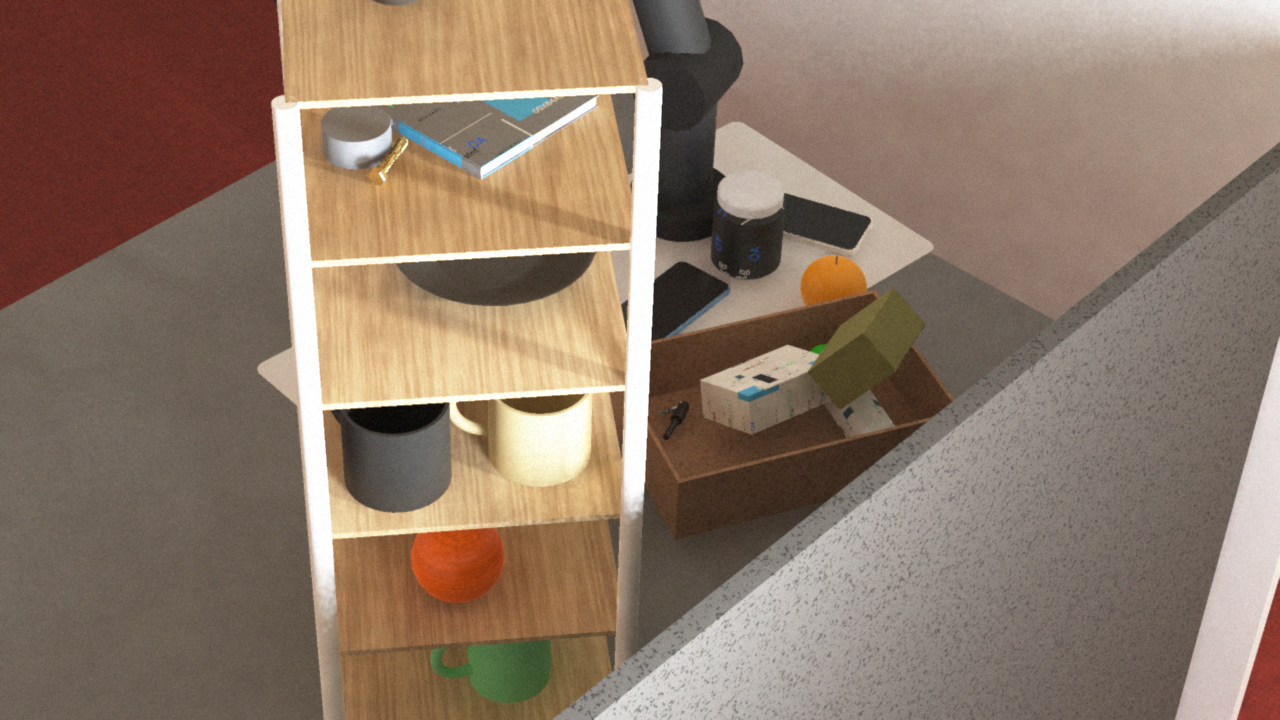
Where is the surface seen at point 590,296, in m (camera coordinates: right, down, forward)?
(-0.039, -0.050, 1.868)

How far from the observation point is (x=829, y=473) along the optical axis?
2271 millimetres

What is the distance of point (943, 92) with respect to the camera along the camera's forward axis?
2.74m

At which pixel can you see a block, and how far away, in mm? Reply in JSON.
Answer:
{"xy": [867, 348], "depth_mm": 2248}

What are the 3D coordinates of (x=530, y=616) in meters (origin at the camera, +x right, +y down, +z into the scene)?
(-0.092, 0.216, 1.975)

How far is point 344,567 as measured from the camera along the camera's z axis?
2.01 m

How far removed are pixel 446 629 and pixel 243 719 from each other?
9.13 inches

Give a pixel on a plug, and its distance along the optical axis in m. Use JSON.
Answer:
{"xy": [677, 418], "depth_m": 2.356}

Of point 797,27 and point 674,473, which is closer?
point 674,473

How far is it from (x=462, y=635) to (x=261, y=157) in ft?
7.43

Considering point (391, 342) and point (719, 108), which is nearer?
point (391, 342)

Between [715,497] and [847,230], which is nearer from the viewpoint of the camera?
[715,497]

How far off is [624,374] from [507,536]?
0.999 ft

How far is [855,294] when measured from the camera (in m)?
2.47

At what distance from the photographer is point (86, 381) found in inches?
94.30

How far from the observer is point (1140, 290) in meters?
1.99

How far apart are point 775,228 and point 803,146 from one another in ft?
1.50

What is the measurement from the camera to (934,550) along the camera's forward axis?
6.262 feet

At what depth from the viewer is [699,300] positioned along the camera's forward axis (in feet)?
8.24
